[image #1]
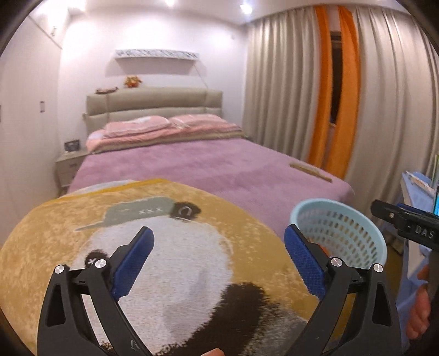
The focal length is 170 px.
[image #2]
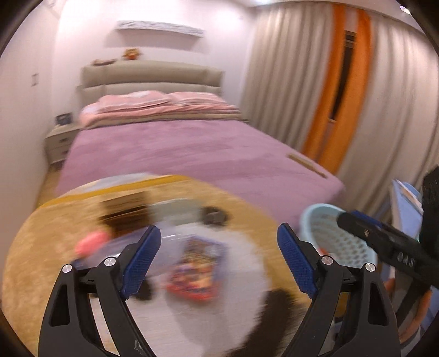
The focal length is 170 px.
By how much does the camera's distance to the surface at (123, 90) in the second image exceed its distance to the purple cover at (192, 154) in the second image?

The additional distance from the camera to the surface at (123, 90) in the second image, beyond the purple cover at (192, 154) in the second image, is 0.54 meters.

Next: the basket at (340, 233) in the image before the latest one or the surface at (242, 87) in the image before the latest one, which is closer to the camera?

In the comparison between the basket at (340, 233) in the image before the latest one and the surface at (242, 87) in the image before the latest one, the closer to the camera is the basket at (340, 233) in the image before the latest one.

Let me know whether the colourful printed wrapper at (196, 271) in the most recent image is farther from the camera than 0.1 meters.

Yes.

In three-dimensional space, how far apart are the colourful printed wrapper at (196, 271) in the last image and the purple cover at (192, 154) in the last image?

A string stretched from the colourful printed wrapper at (196, 271) in the last image to the purple cover at (192, 154) in the last image would measure 0.80 meters.

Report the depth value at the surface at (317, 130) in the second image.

The picture puts the surface at (317, 130) in the second image at a depth of 1.64 meters.

